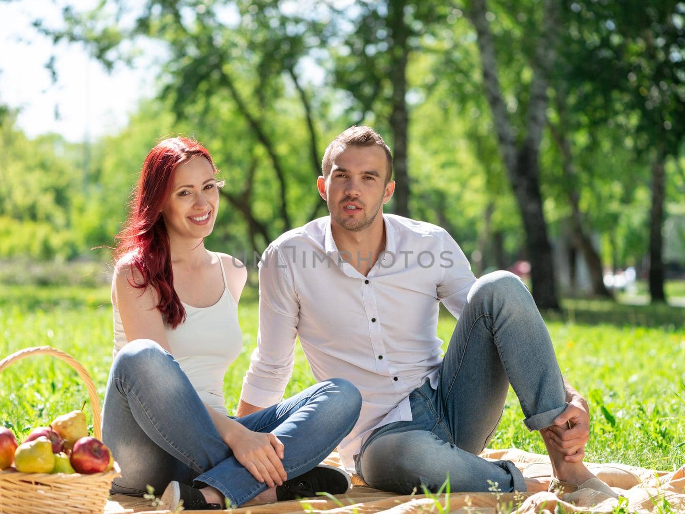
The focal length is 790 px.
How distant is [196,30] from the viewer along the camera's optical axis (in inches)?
819

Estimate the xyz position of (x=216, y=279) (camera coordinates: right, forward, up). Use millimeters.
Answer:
(-629, 3954, -112)

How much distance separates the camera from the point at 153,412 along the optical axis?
3.20 m

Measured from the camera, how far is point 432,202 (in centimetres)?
4101

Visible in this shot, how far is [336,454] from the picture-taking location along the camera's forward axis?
15.5ft

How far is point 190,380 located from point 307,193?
28.6m

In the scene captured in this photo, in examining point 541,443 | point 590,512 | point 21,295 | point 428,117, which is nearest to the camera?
point 590,512

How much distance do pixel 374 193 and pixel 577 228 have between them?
2066 cm

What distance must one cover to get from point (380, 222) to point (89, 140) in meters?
59.8

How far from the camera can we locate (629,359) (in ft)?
27.2

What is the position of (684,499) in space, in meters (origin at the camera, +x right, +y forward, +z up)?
(1.44, 3.33, -1.02)

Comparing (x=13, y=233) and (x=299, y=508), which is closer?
(x=299, y=508)

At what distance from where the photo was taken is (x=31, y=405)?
5453mm

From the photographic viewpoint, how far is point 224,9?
20.2 m

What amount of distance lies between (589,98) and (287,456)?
13033mm

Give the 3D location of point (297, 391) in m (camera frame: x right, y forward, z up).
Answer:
(-0.35, 6.13, -1.04)

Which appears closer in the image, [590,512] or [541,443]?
[590,512]

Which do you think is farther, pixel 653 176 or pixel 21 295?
pixel 653 176

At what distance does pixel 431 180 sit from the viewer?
36.0 meters

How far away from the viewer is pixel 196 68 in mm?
19650

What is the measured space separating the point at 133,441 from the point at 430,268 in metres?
1.66

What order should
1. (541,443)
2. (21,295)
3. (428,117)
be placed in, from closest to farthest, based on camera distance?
(541,443) → (21,295) → (428,117)

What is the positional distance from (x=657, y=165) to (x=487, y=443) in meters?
19.2
